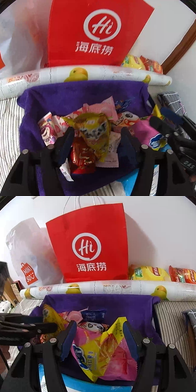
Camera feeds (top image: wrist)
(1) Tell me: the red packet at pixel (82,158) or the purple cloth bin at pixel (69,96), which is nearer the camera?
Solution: the red packet
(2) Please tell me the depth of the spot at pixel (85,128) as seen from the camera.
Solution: 10.2 centimeters
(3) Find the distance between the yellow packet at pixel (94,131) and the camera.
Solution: 10.0 centimeters
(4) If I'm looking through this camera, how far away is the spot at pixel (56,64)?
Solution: 21.0 centimeters
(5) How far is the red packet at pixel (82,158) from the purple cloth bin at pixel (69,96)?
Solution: 13.1 centimeters
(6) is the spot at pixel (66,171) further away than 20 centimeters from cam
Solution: no
